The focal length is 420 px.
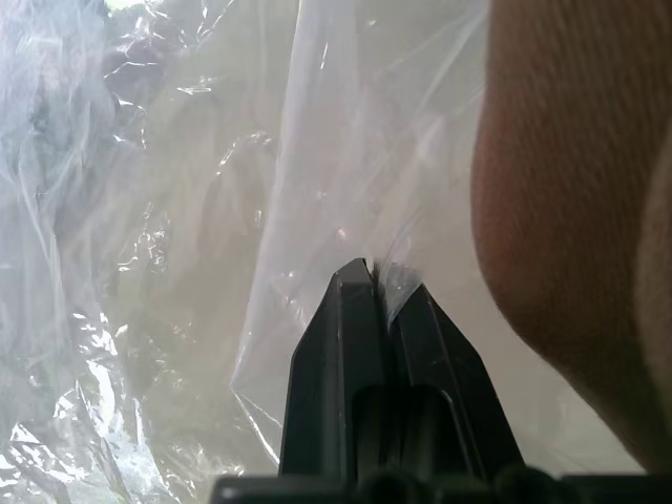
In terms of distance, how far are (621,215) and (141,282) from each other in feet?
0.493

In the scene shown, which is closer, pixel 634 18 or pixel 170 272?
pixel 634 18

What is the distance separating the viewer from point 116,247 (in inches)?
6.21

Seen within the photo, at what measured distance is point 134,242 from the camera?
0.157 m

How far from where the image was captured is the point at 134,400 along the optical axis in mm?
152

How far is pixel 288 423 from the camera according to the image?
0.206 feet

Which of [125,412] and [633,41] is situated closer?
[633,41]

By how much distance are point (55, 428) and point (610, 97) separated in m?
0.191

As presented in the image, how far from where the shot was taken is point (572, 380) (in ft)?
0.271

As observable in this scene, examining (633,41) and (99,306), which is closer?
(633,41)

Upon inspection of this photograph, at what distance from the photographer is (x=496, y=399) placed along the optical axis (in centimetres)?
6.7

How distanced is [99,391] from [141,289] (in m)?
0.039

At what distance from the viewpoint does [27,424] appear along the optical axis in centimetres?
14.7

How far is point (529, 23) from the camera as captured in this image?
74 millimetres

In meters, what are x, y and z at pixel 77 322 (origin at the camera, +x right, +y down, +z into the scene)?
(-0.096, 0.026, 0.151)

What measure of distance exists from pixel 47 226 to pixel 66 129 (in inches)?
1.51

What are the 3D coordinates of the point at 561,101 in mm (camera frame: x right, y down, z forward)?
(40, -27, 73)
